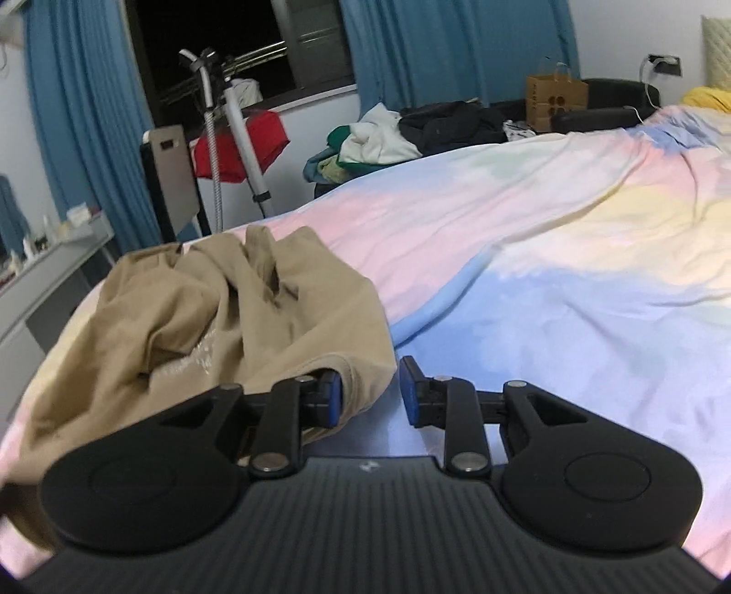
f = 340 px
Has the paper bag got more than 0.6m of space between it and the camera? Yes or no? Yes
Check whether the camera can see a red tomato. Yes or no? No
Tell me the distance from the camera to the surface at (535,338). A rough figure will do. It's about 0.21m away.
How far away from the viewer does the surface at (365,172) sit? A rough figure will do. The camera is 1.12m from the surface at (365,172).
